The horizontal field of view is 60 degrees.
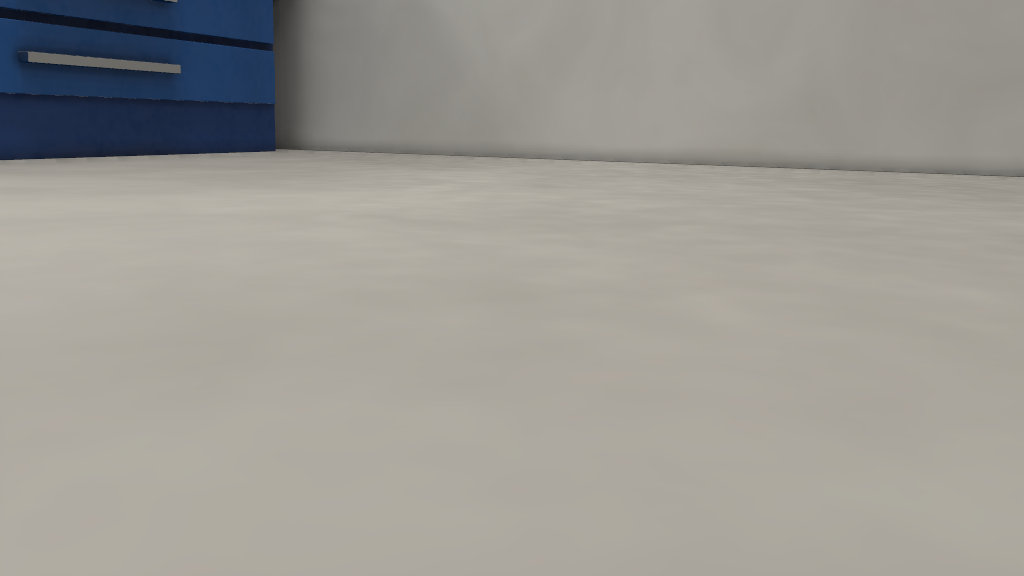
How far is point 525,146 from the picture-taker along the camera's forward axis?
2.35 m

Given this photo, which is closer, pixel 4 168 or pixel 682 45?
pixel 4 168

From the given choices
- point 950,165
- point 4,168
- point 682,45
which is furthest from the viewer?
point 682,45

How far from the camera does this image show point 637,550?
198 millimetres

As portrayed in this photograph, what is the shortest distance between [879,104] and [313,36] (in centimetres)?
154.2

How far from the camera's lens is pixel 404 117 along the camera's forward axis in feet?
8.16

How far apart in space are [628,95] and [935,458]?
2.04 metres

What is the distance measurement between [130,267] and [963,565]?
0.49m

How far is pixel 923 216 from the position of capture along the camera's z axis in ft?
3.23

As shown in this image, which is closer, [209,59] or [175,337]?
[175,337]

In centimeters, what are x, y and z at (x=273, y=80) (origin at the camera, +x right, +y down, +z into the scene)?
(-65.3, -56.8, 243.3)

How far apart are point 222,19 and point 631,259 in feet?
6.29

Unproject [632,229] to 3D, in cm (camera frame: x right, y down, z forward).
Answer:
(10.9, -5.3, 80.6)

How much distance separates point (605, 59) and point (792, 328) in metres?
1.91

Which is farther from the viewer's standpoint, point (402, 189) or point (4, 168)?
point (4, 168)

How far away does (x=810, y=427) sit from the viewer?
0.925ft

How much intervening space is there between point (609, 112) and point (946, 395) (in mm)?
1990

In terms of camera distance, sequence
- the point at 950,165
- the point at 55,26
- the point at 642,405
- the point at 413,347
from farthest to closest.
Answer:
the point at 950,165, the point at 55,26, the point at 413,347, the point at 642,405

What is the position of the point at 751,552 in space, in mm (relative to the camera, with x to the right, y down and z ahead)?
(53, 59, 198)

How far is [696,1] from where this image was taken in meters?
2.12

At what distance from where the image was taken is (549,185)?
1.35 meters

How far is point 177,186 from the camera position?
3.904 feet

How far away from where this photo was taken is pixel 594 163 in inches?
84.32
